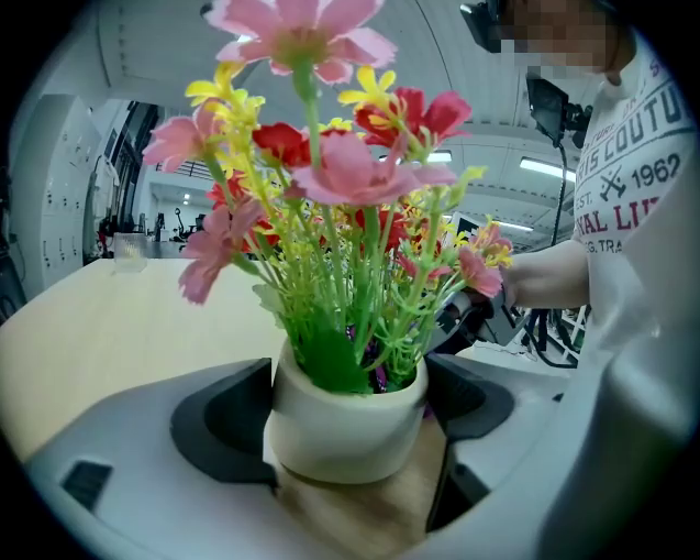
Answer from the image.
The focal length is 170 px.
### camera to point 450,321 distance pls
around 14.9 cm

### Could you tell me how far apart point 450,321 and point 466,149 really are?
around 352.9 cm

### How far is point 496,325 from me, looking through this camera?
around 15.3 cm

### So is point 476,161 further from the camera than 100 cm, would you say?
yep

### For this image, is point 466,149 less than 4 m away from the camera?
yep

